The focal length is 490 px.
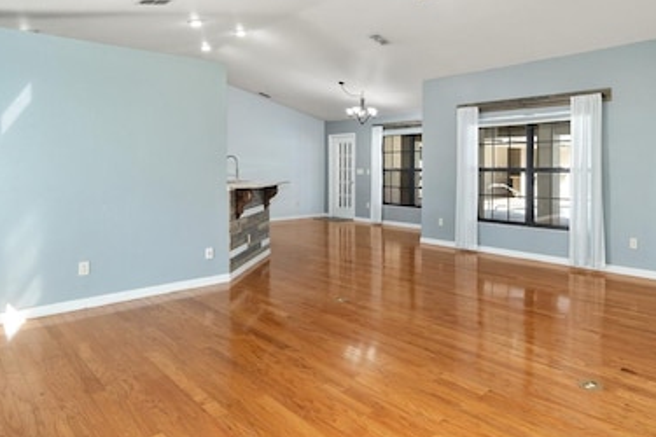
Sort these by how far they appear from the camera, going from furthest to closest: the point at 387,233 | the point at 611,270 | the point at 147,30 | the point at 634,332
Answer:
the point at 387,233 > the point at 611,270 > the point at 147,30 > the point at 634,332

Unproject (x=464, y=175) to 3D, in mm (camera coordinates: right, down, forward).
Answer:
(2048, -643, 7020)

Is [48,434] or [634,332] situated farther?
[634,332]

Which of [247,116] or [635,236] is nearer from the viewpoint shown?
[635,236]

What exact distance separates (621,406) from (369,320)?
2.07 meters

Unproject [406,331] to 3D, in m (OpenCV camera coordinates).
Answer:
(0.64, 0.87, 3.88)

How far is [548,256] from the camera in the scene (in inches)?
241

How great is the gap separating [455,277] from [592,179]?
2.03m

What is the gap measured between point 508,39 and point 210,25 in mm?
3328

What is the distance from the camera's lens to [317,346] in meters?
3.66

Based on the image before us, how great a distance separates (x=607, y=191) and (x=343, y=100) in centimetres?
545

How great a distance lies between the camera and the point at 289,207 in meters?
11.4

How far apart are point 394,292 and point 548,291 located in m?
1.59

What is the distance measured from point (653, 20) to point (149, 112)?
5.13 metres

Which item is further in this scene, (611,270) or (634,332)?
(611,270)

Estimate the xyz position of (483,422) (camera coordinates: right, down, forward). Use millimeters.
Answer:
(804, 1030, 2494)

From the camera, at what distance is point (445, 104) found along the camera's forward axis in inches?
289

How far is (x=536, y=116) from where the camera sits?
6202 millimetres

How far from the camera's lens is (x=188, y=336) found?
404 centimetres

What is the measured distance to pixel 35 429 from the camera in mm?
2805

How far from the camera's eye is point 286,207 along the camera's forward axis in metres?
11.4

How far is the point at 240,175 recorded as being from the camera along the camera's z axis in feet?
34.6

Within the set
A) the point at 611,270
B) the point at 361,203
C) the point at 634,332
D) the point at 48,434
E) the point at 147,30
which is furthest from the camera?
the point at 361,203
